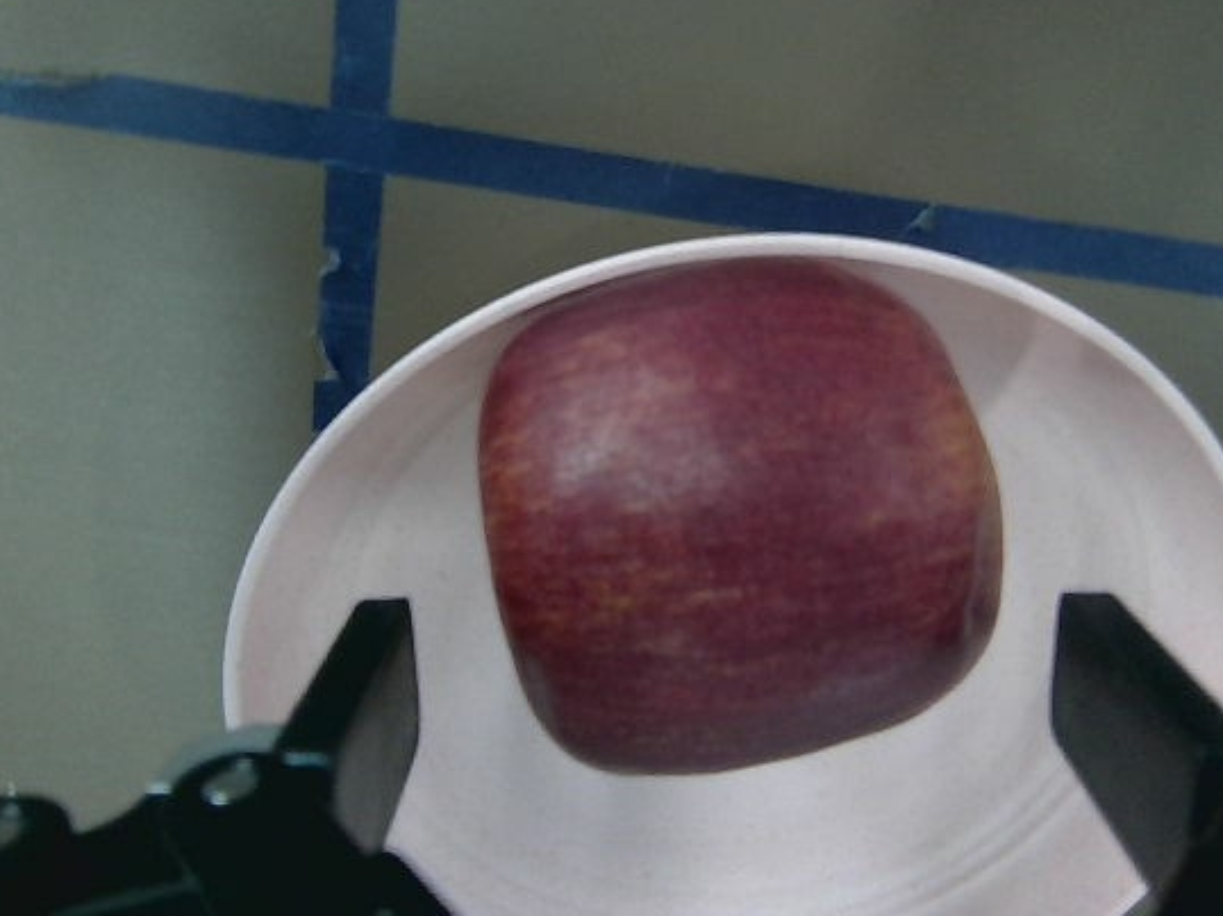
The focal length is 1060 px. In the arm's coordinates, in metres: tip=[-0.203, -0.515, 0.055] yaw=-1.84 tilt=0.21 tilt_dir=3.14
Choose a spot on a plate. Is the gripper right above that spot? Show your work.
Plate: pixel (951, 812)
Going straight down, the gripper lands at: (731, 624)
Gap right in the picture ≈ 0.056 m
Gap up in the picture ≈ -0.091 m
Picture right, in the arm's axes = (cos(yaw), sin(yaw)) = (cos(-1.84), sin(-1.84)) = (-0.266, -0.964)
Picture up, in the arm's axes = (-sin(yaw), cos(yaw)) = (0.964, -0.266)
Move = gap right × picture right + gap up × picture up = 0.056 × (-0.266, -0.964) + (-0.091) × (0.964, -0.266) = (-0.103, -0.030) m
Target = tip + move = (-0.203, -0.515) + (-0.103, -0.030) = (-0.306, -0.545) m
Distance to move = √((-0.103)² + (-0.030)²) = 0.107 m
Lined up (within 0.02 m)? 0.107 ≥ 0.02, so no
